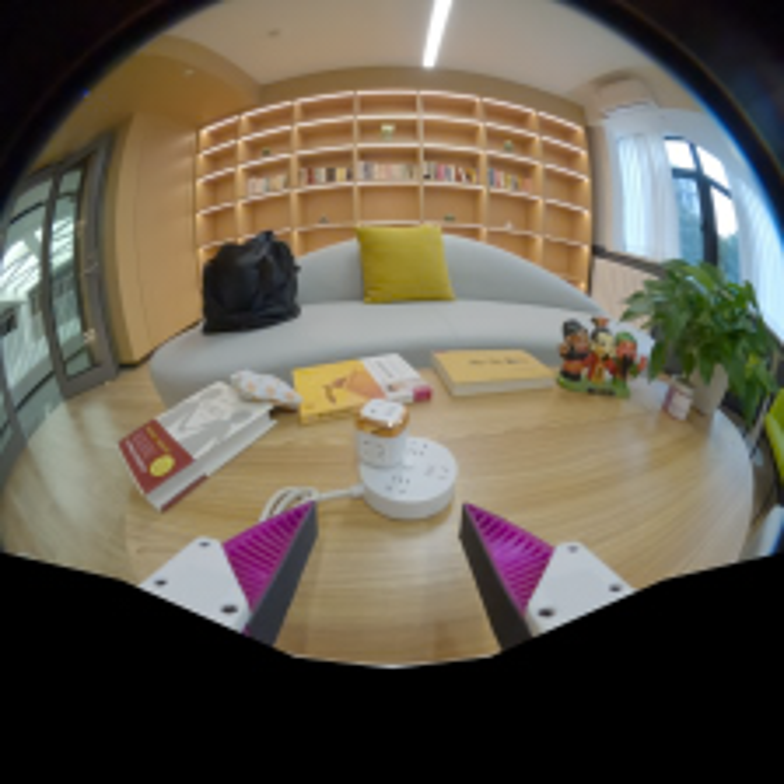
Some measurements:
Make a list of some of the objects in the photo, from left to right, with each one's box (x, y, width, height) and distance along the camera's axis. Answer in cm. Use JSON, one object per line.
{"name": "red and white book", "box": [119, 382, 157, 129], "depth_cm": 28.6}
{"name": "gray sofa", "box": [150, 234, 452, 172], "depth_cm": 136.1}
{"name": "wooden bookshelf", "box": [196, 88, 396, 202], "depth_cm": 217.0}
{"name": "black bag", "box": [203, 231, 98, 101], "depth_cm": 89.2}
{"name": "white patterned pouch", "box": [231, 371, 70, 39], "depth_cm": 38.3}
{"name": "yellow pillow", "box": [357, 224, 98, 80], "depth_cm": 121.9}
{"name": "small jar", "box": [357, 399, 53, 70], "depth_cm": 26.6}
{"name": "white round power strip", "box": [360, 438, 98, 80], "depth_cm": 27.7}
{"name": "tan book", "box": [430, 350, 126, 46], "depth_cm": 49.9}
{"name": "colorful figurine", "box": [560, 318, 32, 70], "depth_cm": 46.9}
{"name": "colorful figurine", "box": [584, 318, 28, 74], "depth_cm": 47.5}
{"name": "colorful figurine", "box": [609, 332, 39, 67], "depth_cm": 46.0}

